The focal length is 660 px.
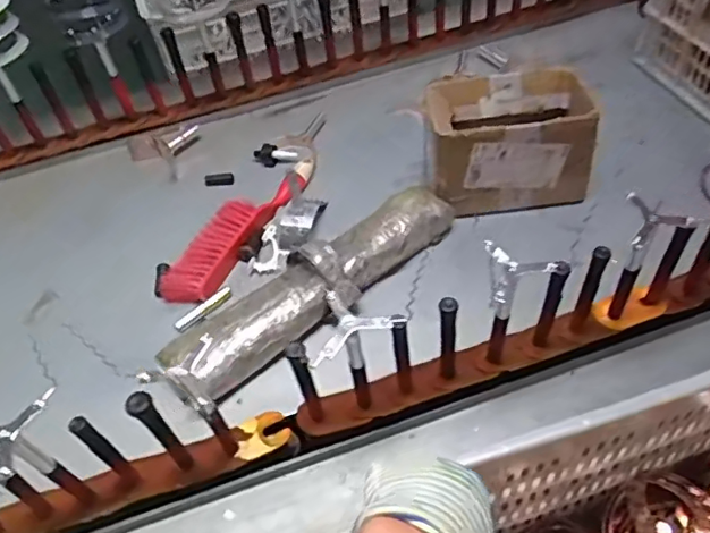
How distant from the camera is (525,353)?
737mm

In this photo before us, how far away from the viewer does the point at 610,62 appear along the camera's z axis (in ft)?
3.130

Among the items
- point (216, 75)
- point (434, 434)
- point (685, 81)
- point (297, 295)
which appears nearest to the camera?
point (434, 434)

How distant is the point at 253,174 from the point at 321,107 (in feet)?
0.495

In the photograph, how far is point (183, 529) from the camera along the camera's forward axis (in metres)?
0.669

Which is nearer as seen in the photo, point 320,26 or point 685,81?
point 685,81

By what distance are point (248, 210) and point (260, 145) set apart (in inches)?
6.12

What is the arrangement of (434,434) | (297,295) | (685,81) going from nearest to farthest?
(434,434) → (297,295) → (685,81)

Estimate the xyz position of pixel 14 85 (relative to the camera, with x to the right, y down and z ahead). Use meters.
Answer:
(-0.497, -0.264, 0.956)

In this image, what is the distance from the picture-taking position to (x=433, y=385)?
0.724 m

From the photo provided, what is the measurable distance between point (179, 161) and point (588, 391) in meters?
0.668

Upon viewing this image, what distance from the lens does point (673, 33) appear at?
0.883 m

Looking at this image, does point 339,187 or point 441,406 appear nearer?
point 441,406

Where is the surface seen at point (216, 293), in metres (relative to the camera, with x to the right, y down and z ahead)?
(-0.180, 0.035, 0.851)

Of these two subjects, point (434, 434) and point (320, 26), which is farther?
point (320, 26)

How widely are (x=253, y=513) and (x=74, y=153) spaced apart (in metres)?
0.667

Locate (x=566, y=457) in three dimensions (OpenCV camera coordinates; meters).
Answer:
(0.205, 0.185, 0.634)

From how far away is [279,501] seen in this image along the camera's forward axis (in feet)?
2.228

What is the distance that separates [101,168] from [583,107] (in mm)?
723

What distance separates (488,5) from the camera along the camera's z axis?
1061 millimetres

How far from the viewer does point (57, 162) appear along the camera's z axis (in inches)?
41.31

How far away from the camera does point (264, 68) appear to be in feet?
3.551

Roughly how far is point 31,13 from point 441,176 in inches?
23.95
